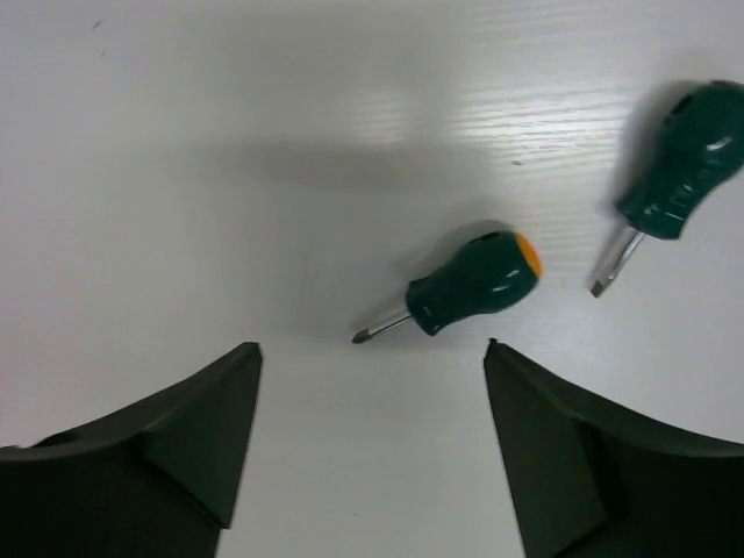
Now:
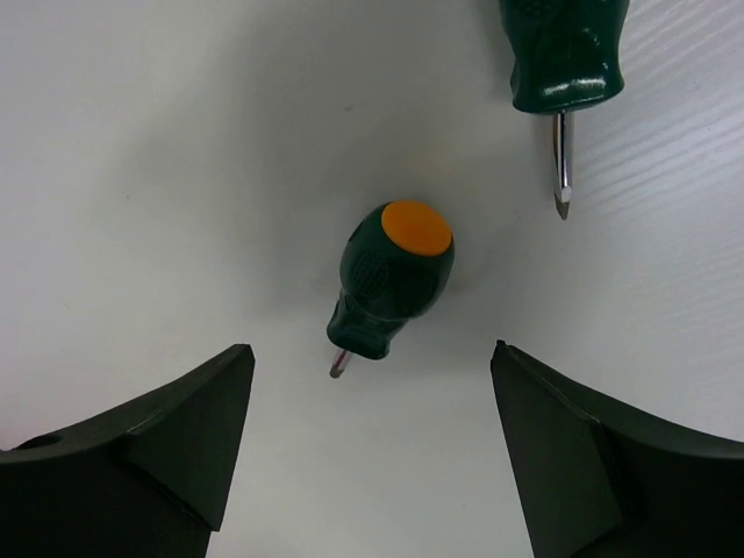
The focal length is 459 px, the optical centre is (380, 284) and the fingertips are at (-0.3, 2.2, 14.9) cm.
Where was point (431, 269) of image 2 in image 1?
[531, 282]
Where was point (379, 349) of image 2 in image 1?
[439, 326]
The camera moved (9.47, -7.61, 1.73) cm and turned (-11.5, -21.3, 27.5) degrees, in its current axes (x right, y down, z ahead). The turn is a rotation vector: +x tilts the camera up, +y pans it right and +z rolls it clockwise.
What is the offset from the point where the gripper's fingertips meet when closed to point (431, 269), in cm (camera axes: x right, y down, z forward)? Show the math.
Match in image 1: (531, 282)
Lens distortion: small
With the camera's turn undone = (531, 282) rotated by (11.5, 21.3, -27.5) degrees = (713, 42)
Disparity in x = 713 - 431 = 282 px
Pixels from centre = 713 - 380 = 333 px
Depth = (focal length × move right - pixels from centre × move ahead) / disparity = (459 × 9.47 - 333 × 1.73) / 282 = (4346.73 - 576.09) / 282 = 3770.64 / 282 = 13.4 cm
Right of the camera = (x - centre x) × depth / focal length = (431 - 380) × 13.4 / 459 = 1.5 cm
Down from the camera = (y - centre y) × depth / focal length = (269 - 284) × 13.4 / 459 = -0.4 cm
From the fingertips = (right, down, depth) - fingertips = (1.5, -0.4, 13.4) - (-0.3, 2.2, 14.9) = (1.8, -2.6, -1.5) cm
Between the fingers? no
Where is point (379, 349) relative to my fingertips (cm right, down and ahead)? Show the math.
Match in image 1: (439, 326)
Lens distortion: small
With the camera's turn undone = (439, 326) rotated by (11.5, 21.3, -27.5) degrees = (617, 154)
Disparity in x = 617 - 379 = 238 px
Pixels from centre = 617 - 380 = 237 px
Depth = (focal length × move right - pixels from centre × move ahead) / disparity = (459 × 9.47 - 237 × 1.73) / 238 = (4346.73 - 410.01) / 238 = 3936.72 / 238 = 16.5 cm
Right of the camera = (x - centre x) × depth / focal length = (379 - 380) × 16.5 / 459 = 0.0 cm
Down from the camera = (y - centre y) × depth / focal length = (349 - 284) × 16.5 / 459 = 2.3 cm
From the fingertips = (right, down, depth) - fingertips = (0.0, 2.3, 16.5) - (-0.3, 2.2, 14.9) = (0.3, 0.1, 1.6) cm
Between the fingers? maybe
